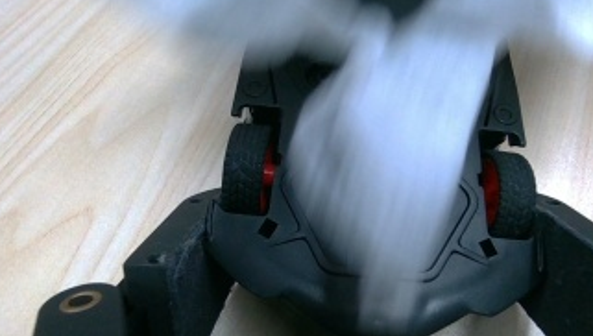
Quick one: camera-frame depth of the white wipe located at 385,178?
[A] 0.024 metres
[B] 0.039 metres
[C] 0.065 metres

C

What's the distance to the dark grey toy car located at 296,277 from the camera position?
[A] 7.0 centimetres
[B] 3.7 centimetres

A

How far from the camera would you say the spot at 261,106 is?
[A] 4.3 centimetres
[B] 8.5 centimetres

B

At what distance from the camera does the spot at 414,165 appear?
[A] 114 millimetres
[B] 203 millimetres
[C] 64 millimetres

C

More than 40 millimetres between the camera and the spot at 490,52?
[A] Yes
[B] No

A

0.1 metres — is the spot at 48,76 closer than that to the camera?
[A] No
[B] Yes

A

